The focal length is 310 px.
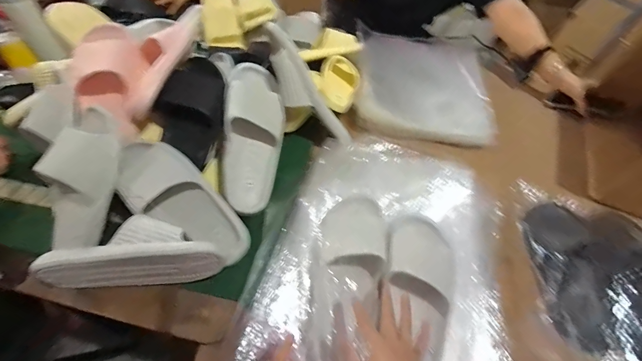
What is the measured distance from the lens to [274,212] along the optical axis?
0.552 metres

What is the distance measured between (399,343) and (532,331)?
0.787ft

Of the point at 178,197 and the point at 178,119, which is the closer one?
the point at 178,197

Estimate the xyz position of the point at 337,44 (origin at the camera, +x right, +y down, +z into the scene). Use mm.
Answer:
(43, -357, 813)

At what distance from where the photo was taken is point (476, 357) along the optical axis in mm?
434

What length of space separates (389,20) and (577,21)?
982 mm

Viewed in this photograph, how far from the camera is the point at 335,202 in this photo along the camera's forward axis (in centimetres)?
57.0

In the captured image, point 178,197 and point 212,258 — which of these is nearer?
point 212,258

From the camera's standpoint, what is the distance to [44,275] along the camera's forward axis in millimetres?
439

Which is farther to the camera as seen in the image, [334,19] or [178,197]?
[334,19]

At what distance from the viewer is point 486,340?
44.3cm

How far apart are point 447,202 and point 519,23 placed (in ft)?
1.886

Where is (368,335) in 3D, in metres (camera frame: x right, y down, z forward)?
(0.064, 0.209, 0.418)

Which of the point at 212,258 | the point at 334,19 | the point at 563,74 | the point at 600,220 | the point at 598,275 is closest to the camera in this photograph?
the point at 212,258

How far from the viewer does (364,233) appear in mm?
537

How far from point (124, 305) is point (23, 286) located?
17.3cm

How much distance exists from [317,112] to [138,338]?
3.121 feet

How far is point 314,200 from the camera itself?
560 mm

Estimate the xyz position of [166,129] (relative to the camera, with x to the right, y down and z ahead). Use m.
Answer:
(-0.287, -0.095, 0.577)

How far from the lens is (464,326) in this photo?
1.491ft

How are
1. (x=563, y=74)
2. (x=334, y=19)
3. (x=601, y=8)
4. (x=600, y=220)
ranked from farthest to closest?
1. (x=601, y=8)
2. (x=334, y=19)
3. (x=563, y=74)
4. (x=600, y=220)

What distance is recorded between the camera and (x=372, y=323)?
42.6 cm

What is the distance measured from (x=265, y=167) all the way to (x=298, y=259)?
0.615ft
